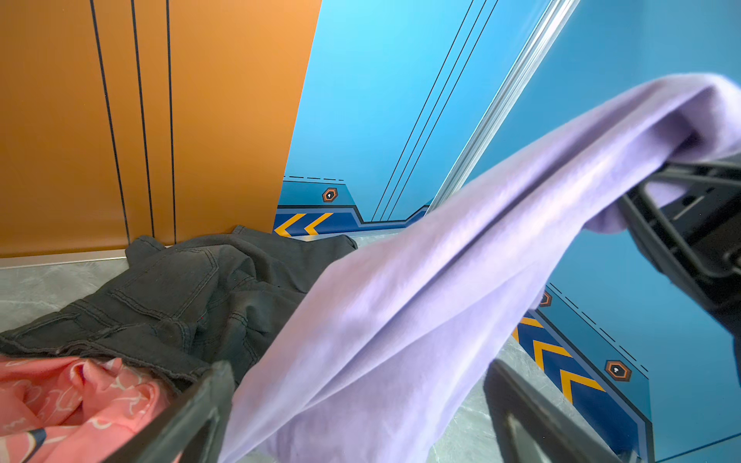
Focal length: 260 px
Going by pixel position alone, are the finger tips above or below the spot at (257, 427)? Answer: above
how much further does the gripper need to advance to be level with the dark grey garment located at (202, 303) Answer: 252 mm
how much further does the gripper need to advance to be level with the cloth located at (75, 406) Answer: 102 mm
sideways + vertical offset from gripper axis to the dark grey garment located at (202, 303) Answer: left by 245 mm, down by 190 mm
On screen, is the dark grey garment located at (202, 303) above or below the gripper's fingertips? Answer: above
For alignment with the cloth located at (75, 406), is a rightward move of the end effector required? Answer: nope
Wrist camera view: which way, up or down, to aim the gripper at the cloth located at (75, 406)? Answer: down
